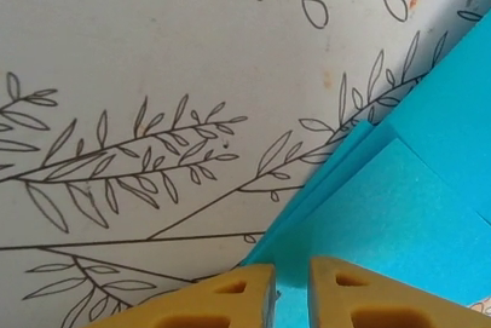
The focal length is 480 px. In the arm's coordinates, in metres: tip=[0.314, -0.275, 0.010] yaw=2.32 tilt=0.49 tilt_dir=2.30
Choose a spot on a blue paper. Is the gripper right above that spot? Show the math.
Blue paper: at (394, 222)
Going straight down, the gripper lands at: (287, 277)
Offset right in the image ≈ 0.025 m
Offset up in the image ≈ 0.004 m
Image right, in the arm's axes = (cos(yaw), sin(yaw)) = (cos(2.32), sin(2.32)) = (-0.681, 0.732)
Image up, in the arm's axes = (-sin(yaw), cos(yaw)) = (-0.732, -0.681)
Move = offset right × image right + offset up × image up = 0.025 × (-0.681, 0.732) + 0.004 × (-0.732, -0.681) = (-0.020, 0.016) m
Target = tip + move = (0.314, -0.275) + (-0.020, 0.016) = (0.294, -0.259) m
Distance to move = √((-0.020)² + 0.016²) = 0.026 m
Lined up (within 0.02 m)? 0.026 ≥ 0.02, so no
